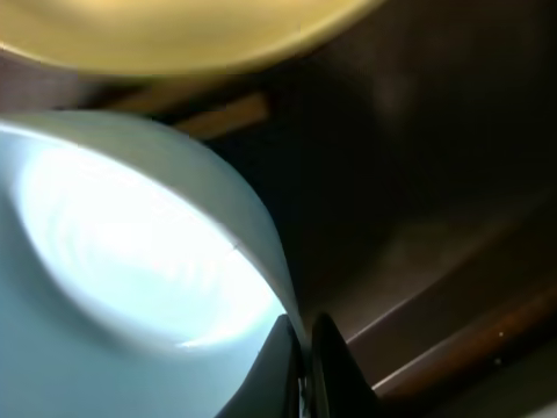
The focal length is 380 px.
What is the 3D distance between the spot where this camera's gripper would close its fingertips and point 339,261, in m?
0.04

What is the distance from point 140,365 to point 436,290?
11.0cm

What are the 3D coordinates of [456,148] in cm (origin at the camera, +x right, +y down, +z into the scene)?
(5.4, -1.8, 11.0)

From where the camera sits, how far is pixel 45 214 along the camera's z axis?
4.90 inches

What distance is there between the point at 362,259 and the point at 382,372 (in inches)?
2.02

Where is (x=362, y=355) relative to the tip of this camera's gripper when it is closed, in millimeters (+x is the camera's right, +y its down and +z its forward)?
(28, 22, 49)

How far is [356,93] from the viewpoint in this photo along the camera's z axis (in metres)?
0.11

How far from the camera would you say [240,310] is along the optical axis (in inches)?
5.19

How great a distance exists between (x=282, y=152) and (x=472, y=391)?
0.386 ft

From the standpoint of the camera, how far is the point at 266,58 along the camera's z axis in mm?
104

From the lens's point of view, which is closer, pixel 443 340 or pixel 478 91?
pixel 478 91

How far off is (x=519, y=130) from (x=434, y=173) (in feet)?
0.09

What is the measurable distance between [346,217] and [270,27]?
61 millimetres

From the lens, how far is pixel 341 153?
4.51 inches

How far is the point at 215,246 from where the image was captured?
121 mm

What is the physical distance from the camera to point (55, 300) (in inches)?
5.33

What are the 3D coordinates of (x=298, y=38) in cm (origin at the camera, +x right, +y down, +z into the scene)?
(0.6, -4.6, 10.0)

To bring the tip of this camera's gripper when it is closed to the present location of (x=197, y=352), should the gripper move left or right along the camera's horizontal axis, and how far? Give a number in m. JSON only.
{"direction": "left", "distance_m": 0.034}

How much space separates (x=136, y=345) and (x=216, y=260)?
5.1 cm

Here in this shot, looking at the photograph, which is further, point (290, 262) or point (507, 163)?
point (290, 262)

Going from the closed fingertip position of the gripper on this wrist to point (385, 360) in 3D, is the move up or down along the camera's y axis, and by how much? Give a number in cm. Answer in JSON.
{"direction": "down", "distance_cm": 2.4}

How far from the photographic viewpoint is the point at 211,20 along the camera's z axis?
10.2 centimetres

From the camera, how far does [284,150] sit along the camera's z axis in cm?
11.6

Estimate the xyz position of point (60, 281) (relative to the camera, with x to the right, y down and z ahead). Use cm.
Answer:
(-7.6, 2.5, 13.5)
